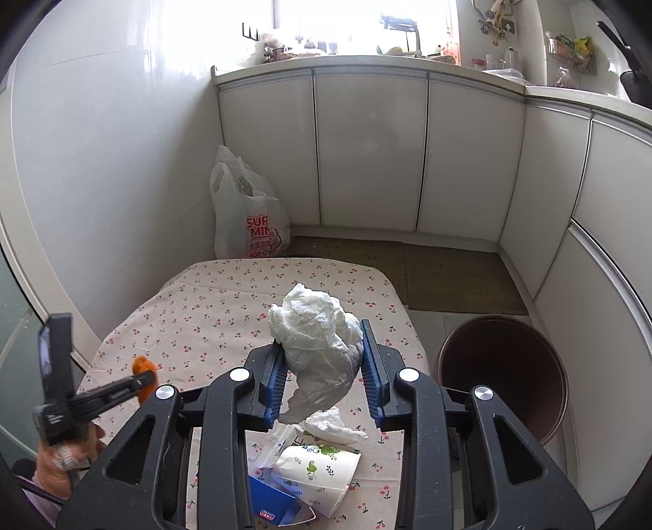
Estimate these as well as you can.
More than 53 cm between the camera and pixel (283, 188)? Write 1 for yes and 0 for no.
1
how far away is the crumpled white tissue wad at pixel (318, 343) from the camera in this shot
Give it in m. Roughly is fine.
0.09
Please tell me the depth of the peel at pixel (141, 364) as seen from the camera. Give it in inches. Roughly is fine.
9
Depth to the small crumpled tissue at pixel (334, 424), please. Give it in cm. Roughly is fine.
24
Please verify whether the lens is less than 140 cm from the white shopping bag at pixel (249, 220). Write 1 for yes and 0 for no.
1
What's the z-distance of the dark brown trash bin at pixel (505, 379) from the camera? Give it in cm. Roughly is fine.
38
